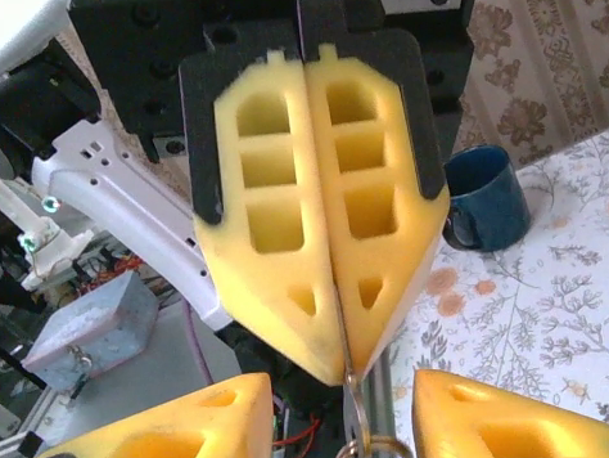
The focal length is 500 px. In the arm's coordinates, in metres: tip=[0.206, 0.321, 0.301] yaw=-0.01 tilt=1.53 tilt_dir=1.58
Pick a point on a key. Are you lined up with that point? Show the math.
Key: pixel (342, 322)
Where the gripper would land if lowered vertically: (342, 395)
Error right in the image ≈ 0.006 m
Error up in the image ≈ 0.005 m
Image right, in the arm's axes = (cos(yaw), sin(yaw)) = (cos(-0.01), sin(-0.01)) = (1.000, -0.010)
Image up, in the arm's axes = (-sin(yaw), cos(yaw)) = (0.010, 1.000)
Move = error right × image right + error up × image up = 0.006 × (1.000, -0.010) + 0.005 × (0.010, 1.000) = (0.006, 0.005) m
Target = tip + move = (0.206, 0.321) + (0.006, 0.005) = (0.212, 0.326) m
Distance to move = √(0.006² + 0.005²) = 0.008 m
Lined up (within 0.02 m)? 0.008 < 0.02, so yes
